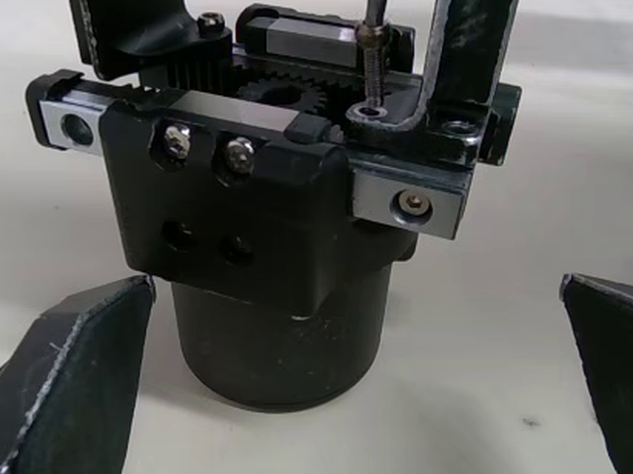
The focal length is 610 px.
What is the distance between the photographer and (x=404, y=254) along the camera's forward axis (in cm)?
11.2

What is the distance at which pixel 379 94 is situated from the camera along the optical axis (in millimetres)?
92

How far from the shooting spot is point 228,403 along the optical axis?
4.91 inches

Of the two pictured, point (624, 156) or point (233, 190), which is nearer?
point (233, 190)

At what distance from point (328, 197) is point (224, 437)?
59 mm

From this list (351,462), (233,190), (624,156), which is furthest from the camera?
(624,156)

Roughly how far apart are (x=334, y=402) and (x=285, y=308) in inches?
1.61

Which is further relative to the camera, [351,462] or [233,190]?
[351,462]

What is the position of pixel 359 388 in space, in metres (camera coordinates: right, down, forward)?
(0.009, 0.032, 0.129)

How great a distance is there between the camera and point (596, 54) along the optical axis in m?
0.287

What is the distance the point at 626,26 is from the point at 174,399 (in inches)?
12.21

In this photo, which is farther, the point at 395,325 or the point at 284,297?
the point at 395,325

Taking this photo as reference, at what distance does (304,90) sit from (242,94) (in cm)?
1.1

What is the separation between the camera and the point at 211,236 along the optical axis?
90mm

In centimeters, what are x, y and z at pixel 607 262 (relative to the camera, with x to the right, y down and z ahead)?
(7.9, 0.7, 16.4)

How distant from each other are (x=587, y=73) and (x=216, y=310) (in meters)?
0.227

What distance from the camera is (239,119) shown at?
87mm

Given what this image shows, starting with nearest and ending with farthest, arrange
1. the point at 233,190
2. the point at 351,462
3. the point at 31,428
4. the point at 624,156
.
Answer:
the point at 31,428 < the point at 233,190 < the point at 351,462 < the point at 624,156

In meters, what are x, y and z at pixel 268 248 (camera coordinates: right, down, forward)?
(-0.007, 0.002, 0.088)

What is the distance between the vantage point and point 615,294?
0.287 feet

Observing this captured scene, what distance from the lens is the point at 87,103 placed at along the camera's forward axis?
0.100 m

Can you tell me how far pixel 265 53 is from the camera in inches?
4.64
